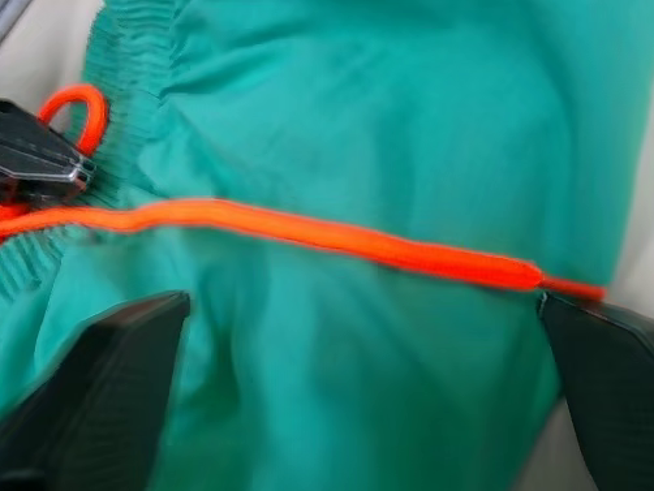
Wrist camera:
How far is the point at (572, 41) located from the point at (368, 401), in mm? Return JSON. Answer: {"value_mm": 80}
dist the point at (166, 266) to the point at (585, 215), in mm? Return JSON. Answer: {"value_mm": 98}
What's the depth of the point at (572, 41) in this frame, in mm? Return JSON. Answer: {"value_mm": 98}
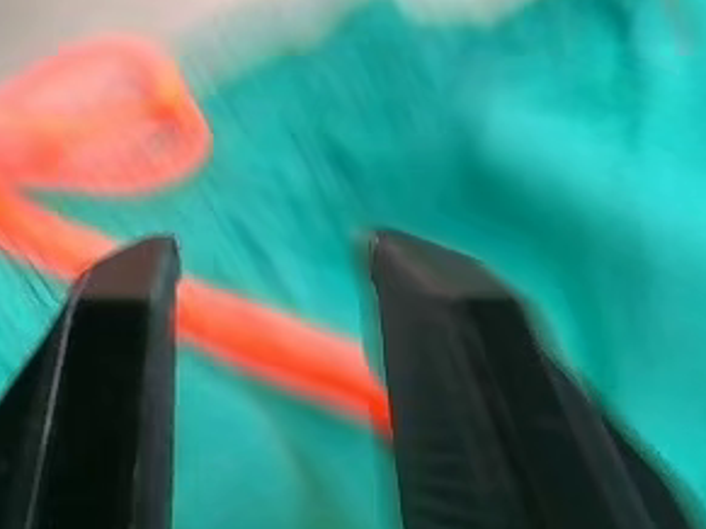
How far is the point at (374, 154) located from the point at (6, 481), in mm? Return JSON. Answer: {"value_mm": 155}
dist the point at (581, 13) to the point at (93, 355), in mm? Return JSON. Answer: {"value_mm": 196}
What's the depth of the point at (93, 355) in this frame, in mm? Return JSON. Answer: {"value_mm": 73}
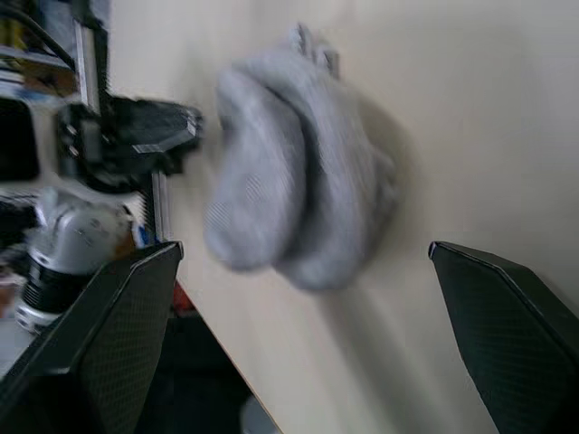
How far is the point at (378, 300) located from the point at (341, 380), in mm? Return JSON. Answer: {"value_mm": 50}
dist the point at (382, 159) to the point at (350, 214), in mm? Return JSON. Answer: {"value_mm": 22}
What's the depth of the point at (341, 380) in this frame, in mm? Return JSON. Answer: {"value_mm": 154}
